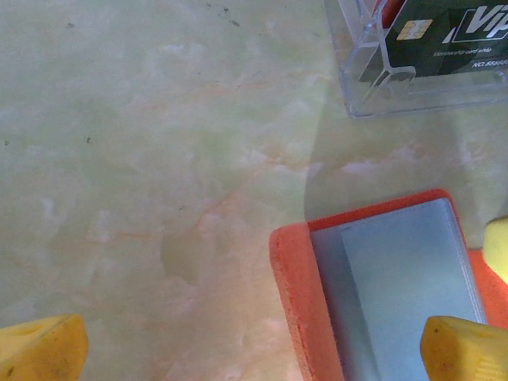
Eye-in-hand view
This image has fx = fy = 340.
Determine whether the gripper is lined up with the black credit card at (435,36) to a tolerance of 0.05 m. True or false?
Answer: False.
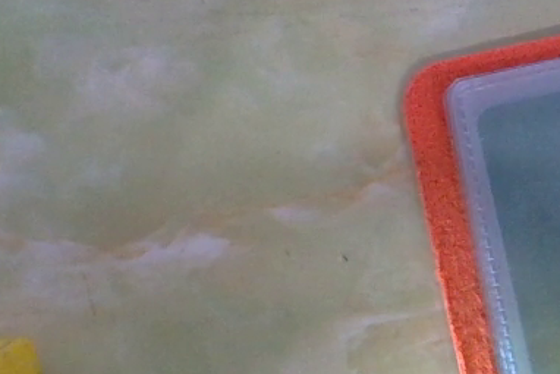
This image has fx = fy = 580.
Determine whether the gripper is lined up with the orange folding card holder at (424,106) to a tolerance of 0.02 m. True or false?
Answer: False.
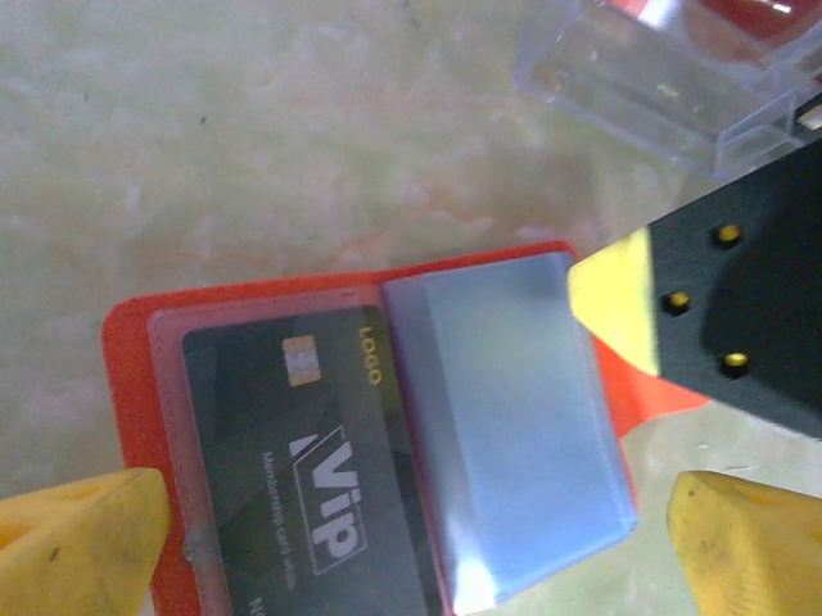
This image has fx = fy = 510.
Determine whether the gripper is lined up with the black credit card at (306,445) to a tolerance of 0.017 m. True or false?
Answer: False.
